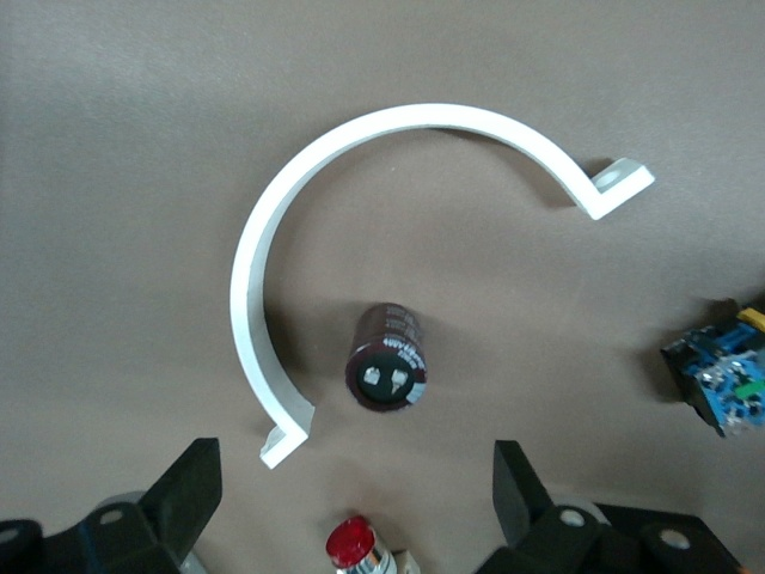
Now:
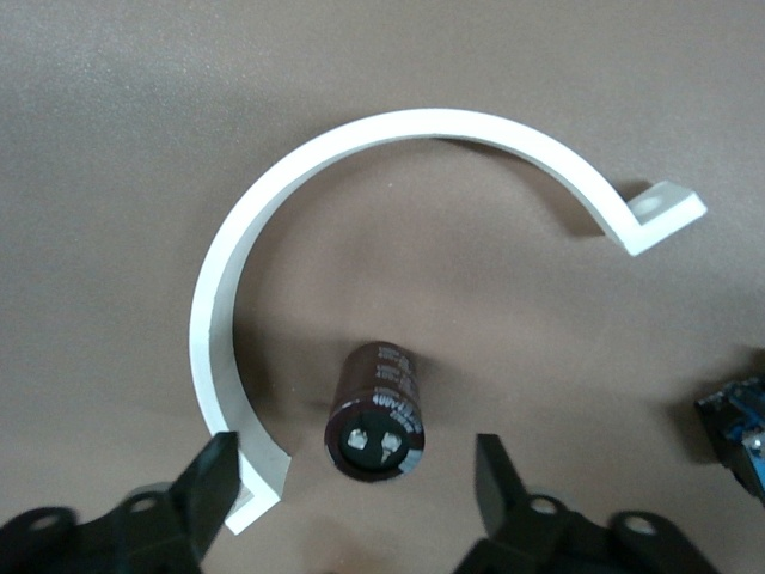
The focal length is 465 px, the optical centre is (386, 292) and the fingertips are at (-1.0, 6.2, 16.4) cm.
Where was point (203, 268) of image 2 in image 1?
[240, 244]
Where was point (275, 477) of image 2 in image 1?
[302, 420]
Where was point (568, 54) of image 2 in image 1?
[538, 53]
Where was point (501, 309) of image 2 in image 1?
[490, 272]
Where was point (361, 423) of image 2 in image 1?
[374, 362]
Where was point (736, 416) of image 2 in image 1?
[692, 355]
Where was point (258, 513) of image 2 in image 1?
[290, 449]
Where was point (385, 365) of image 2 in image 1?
[393, 319]
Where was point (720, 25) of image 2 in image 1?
[666, 23]
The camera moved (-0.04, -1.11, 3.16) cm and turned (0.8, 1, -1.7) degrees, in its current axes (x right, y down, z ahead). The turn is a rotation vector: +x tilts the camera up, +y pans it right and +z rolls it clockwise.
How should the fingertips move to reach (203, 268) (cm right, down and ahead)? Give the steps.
In image 1: (240, 244)
Lens distortion: small
Without the rotation = (240, 244) rotated by (-0.8, -1, 1.7) degrees = (233, 246)
Shift in x = 233 − 203 = 30 px
Pixels from centre = 233 − 386 = -153 px
Depth = (focal length × move right − pixels from centre × move ahead) / shift = (465 × (-0.04) − (-153) × 3.16) / 30 = (-18.6 − (-483.48)) / 30 = 464.88 / 30 = 15.5 cm
Right of the camera = (x − centre x) × depth / focal length = (203 − 386) × 15.5 / 465 = -6.1 cm
Down from the camera = (y − centre y) × depth / focal length = (268 − 292) × 15.5 / 465 = -0.8 cm
From the fingertips = (right, down, depth) − fingertips = (-6.1, -0.8, 15.5) − (-1.0, 6.2, 16.4) = (-5.1, -7.0, -0.9) cm
Between the fingers? no
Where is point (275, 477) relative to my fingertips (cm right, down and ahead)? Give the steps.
In image 1: (302, 420)
Lens distortion: small
Without the rotation = (302, 420) rotated by (-0.8, -1, 1.7) degrees = (289, 425)
Shift in y = 425 − 477 = -52 px
Pixels from centre = 425 − 292 = 133 px
Depth = (focal length × move down − pixels from centre × move ahead) / shift = (465 × (-1.11) − 133 × 3.16) / (-52) = (-516.15 − 420.28) / (-52) = -936.43 / (-52) = 18.0 cm
Right of the camera = (x − centre x) × depth / focal length = (275 − 386) × 18.0 / 465 = -4.3 cm
Down from the camera = (y − centre y) × depth / focal length = (477 − 292) × 18.0 / 465 = 7.2 cm
From the fingertips = (right, down, depth) − fingertips = (-4.3, 7.2, 18.0) − (-1.0, 6.2, 16.4) = (-3.3, 1.0, 1.6) cm
Between the fingers? maybe
